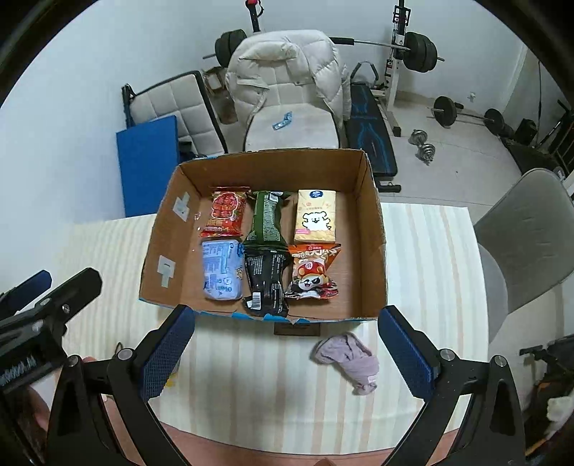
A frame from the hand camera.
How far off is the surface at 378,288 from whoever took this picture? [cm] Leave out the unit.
24.4
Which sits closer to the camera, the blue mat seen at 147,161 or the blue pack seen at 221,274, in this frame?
blue pack
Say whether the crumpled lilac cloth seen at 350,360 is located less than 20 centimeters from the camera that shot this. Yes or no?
No
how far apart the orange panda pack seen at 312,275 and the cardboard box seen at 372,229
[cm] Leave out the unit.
10.3
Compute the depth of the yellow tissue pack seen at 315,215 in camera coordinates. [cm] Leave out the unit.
32.7
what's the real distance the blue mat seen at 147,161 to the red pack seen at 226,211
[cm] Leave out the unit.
60.7
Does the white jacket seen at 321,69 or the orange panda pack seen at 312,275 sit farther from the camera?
white jacket
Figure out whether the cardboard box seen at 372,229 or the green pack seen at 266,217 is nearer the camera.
cardboard box
